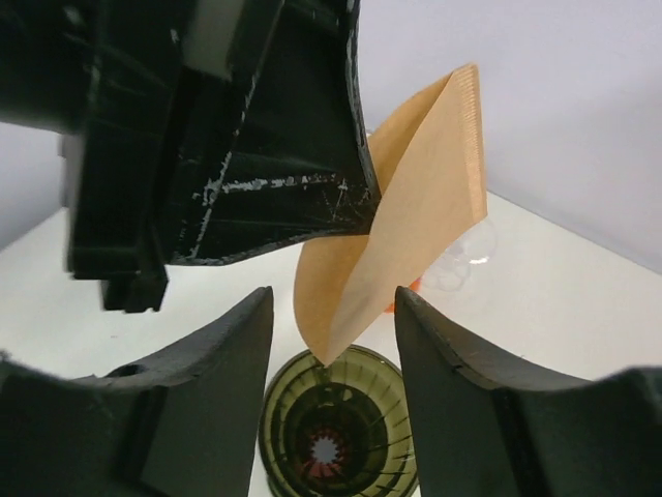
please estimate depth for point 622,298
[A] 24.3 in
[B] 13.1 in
[A]

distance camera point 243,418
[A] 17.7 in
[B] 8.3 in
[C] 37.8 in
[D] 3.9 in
[D]

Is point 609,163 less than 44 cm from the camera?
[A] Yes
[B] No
[B]

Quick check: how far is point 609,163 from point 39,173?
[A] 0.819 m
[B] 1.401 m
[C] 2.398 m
[A]

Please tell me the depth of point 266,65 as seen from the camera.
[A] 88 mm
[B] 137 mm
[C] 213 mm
[A]

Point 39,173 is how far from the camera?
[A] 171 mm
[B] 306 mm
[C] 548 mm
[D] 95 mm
[C]

